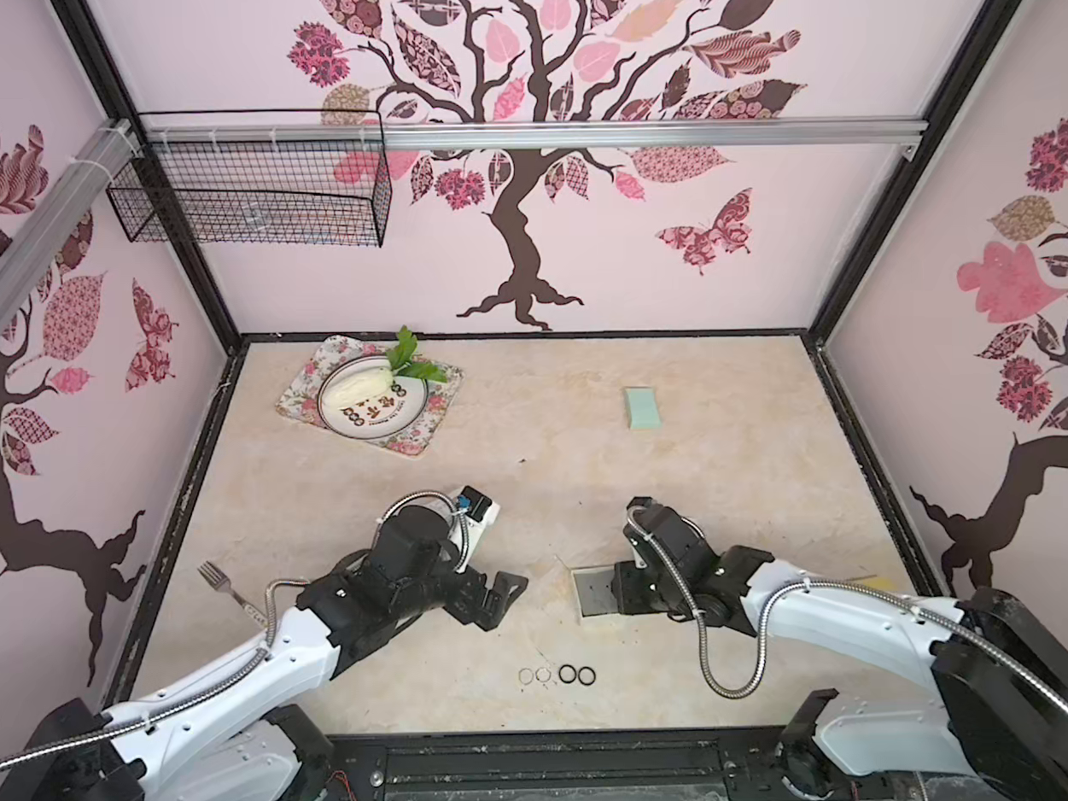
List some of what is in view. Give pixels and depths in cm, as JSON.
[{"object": "floral square tray", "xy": [350, 387], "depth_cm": 108.2}, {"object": "floral round plate", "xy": [363, 398], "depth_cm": 109.4}]
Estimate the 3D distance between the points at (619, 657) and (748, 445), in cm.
43.6
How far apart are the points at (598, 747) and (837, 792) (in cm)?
26.9
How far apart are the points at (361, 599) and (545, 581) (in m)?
0.377
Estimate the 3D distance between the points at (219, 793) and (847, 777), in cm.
60.6
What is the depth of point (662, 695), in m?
0.819
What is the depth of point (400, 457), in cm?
105.1
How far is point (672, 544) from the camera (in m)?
0.681
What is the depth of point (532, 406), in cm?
113.5
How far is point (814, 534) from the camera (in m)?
0.962
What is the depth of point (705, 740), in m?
0.783
